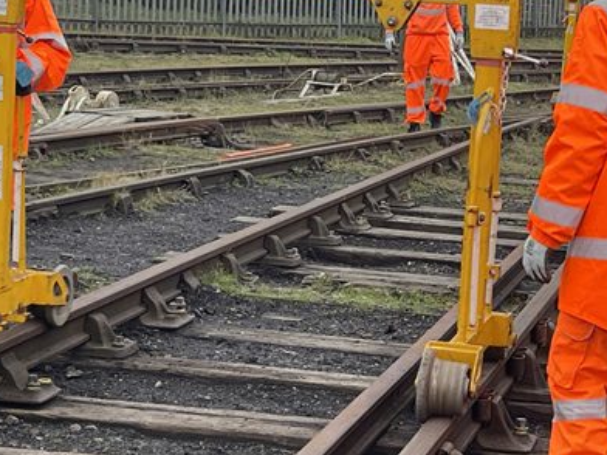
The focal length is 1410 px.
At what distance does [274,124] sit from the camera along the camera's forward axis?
1550cm

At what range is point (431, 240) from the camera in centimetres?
967

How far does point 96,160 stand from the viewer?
12421 mm

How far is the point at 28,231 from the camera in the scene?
900 centimetres

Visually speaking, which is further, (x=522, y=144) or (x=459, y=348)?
(x=522, y=144)

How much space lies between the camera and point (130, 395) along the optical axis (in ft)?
19.4

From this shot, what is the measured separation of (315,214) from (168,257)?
142 cm

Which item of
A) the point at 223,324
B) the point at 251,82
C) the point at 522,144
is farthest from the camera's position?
the point at 251,82

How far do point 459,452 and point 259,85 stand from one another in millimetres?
15004

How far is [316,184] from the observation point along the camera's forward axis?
11751 millimetres

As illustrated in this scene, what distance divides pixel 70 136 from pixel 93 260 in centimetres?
413

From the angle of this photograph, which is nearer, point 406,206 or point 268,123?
point 406,206

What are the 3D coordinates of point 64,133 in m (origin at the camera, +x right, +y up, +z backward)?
(-2.08, 0.81, -12.57)

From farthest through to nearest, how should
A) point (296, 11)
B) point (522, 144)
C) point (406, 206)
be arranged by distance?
point (296, 11) > point (522, 144) > point (406, 206)

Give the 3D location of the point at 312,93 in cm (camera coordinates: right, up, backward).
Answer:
(12, 184, -1955)

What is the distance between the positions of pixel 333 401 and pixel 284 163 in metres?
6.45

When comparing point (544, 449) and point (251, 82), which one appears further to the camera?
point (251, 82)

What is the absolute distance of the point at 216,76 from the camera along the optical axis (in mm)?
20305

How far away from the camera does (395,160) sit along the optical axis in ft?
43.6

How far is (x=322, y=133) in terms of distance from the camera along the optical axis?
1515cm

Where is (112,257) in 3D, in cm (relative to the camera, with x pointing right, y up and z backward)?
(-113, -18, -849)

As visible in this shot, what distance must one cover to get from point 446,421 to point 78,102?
1092 cm

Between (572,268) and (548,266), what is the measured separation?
0.36 ft
